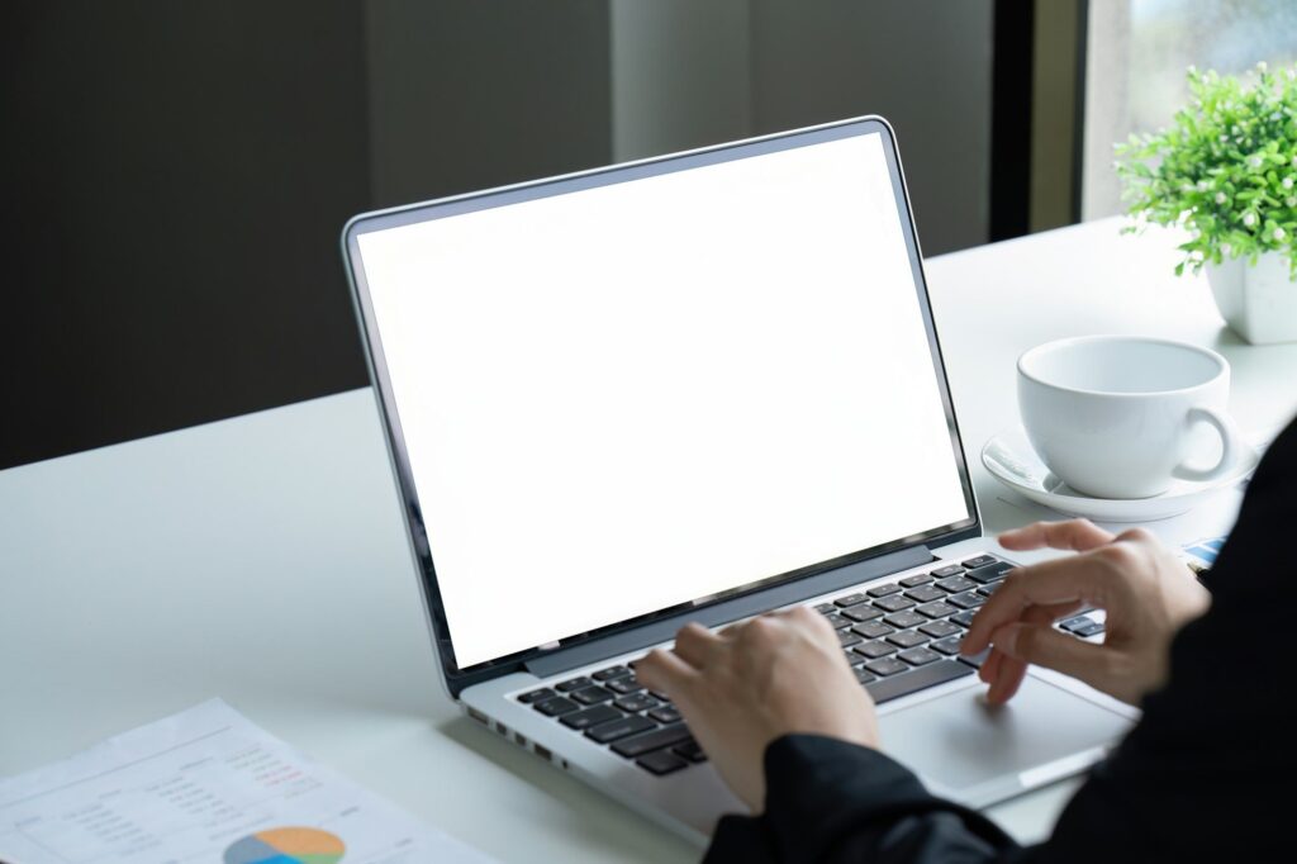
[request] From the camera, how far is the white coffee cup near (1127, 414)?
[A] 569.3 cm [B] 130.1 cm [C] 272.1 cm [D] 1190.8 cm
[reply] B
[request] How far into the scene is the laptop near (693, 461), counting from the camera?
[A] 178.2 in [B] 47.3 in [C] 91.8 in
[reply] B
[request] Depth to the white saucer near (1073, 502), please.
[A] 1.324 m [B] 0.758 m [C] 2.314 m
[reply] A
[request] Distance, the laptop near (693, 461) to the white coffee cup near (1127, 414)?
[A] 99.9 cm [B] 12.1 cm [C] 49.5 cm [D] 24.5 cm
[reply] D
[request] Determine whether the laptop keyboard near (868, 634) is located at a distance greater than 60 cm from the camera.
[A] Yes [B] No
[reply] A
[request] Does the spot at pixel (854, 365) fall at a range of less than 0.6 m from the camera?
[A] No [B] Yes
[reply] A
